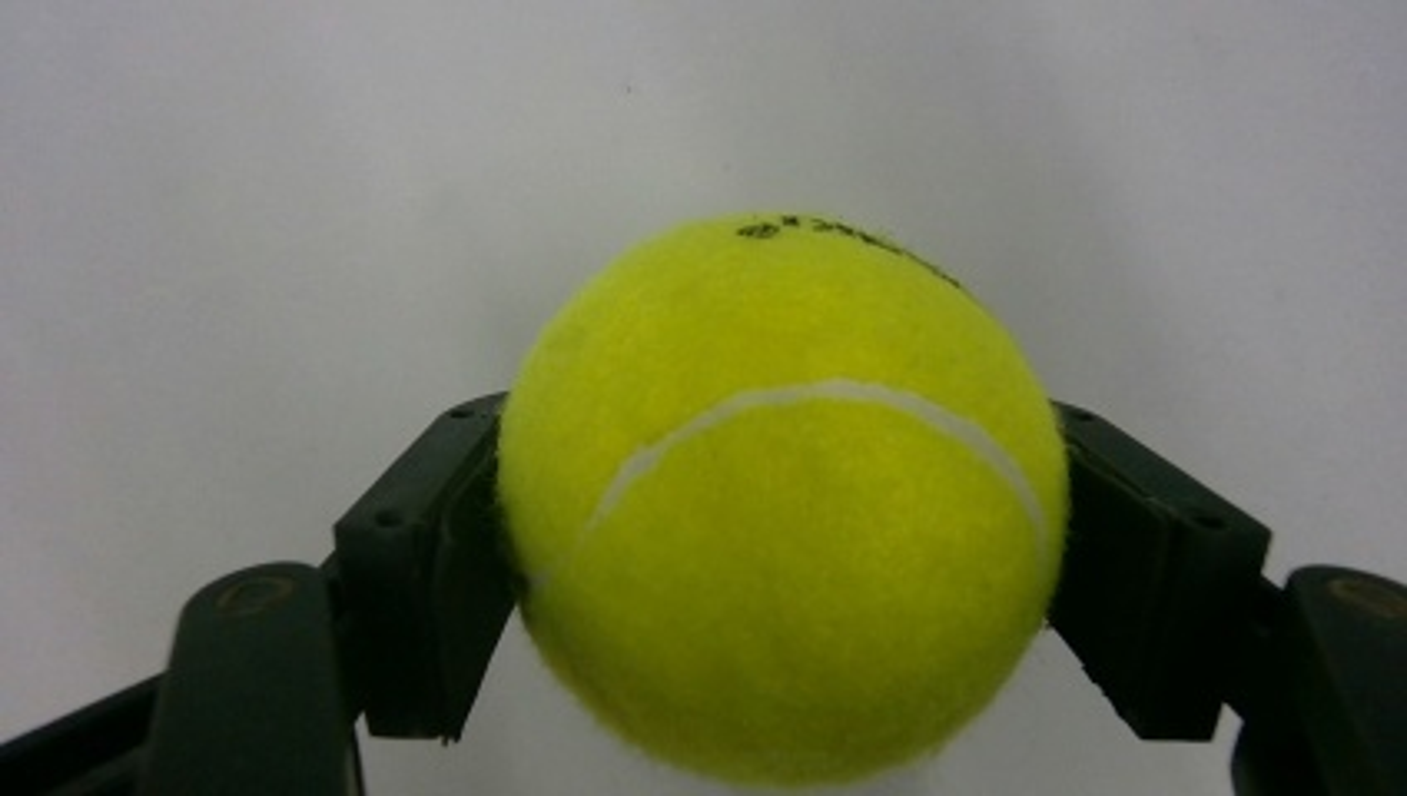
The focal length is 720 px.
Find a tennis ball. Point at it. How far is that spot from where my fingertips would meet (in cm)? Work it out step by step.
Where the fingertips would meet: pixel (759, 439), depth: about 11.2 cm
Tennis ball: pixel (784, 452), depth: about 6.3 cm
Ahead = object depth - fingertip depth = 6.3 - 11.2 = -4.9 cm
Right of the fingertips: about -0.2 cm
Down from the fingertips: about -0.2 cm
Straight-line distance = sqrt(ahead^2 + right^2 + down^2) = sqrt((-4.9)^2 + (-0.2)^2 + (-0.2)^2) = 4.9 cm
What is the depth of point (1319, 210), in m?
0.14
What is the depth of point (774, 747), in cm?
6.7
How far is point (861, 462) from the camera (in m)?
0.06
